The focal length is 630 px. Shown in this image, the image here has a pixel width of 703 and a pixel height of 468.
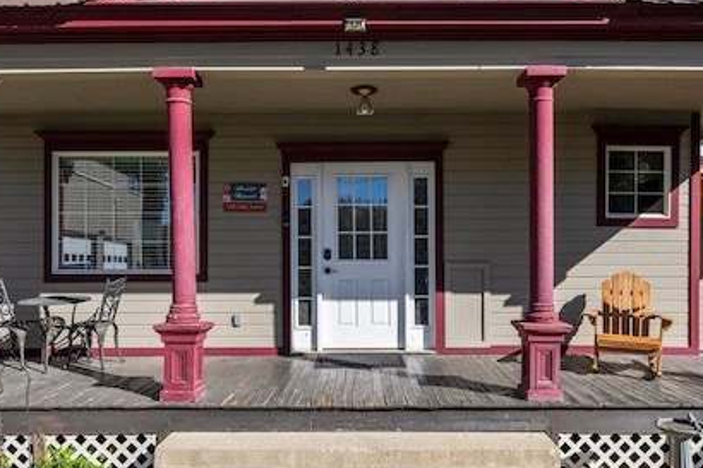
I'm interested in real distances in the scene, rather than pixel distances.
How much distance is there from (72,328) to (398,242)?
3.30m

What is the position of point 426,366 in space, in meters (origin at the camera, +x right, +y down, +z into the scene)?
(0.70, 1.24, 5.95)

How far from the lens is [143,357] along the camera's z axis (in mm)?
6601

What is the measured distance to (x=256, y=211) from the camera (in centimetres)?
670

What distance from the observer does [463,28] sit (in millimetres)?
4864

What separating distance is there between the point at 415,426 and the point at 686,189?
421cm

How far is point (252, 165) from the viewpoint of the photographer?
6698 millimetres

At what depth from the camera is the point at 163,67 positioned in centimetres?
491

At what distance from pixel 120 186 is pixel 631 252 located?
5.47 meters

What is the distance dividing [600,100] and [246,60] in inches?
142

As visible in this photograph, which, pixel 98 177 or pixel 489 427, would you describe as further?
pixel 98 177

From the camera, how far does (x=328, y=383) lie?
5.24 meters

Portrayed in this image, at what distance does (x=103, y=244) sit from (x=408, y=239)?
325cm

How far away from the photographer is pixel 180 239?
4.80 m

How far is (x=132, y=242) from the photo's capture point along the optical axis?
22.3ft

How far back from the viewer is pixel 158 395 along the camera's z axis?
4.86 m

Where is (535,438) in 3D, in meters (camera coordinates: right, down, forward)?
(1.26, 1.39, 4.31)

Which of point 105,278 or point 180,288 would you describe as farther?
point 105,278

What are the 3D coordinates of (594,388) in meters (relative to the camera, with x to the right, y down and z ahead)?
(1.95, 1.24, 5.05)

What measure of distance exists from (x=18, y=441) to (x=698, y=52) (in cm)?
595
